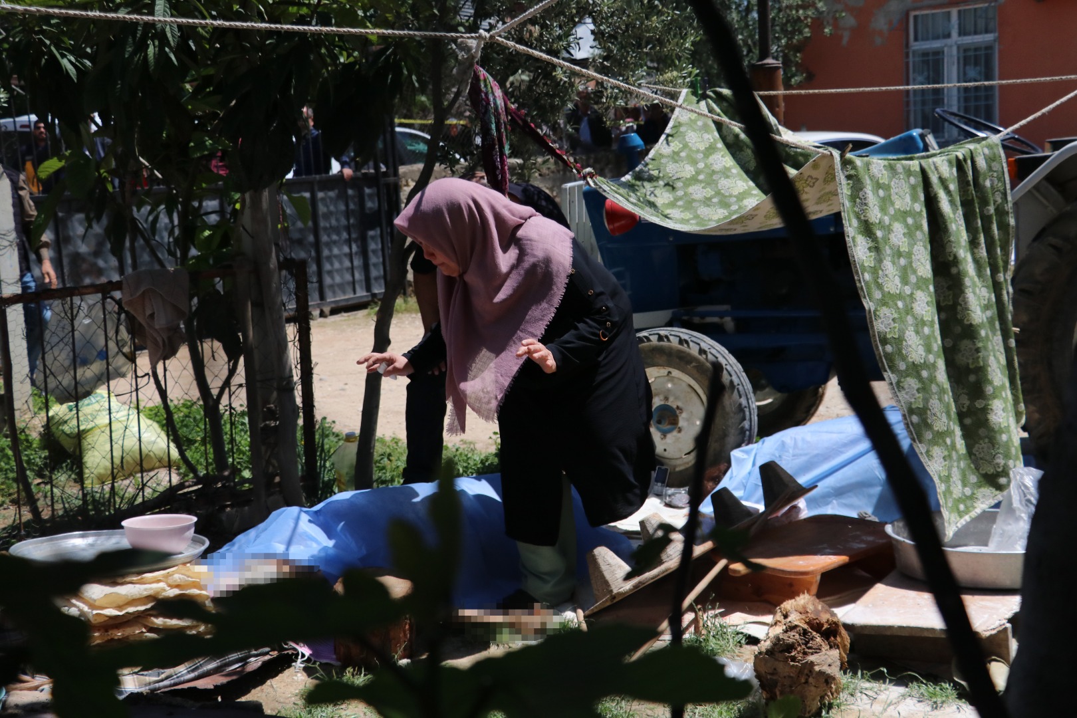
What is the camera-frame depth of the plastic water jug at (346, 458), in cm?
464.8
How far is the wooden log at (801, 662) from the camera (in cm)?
268.0
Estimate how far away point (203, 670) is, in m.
2.543
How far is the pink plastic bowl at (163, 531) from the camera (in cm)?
334.8
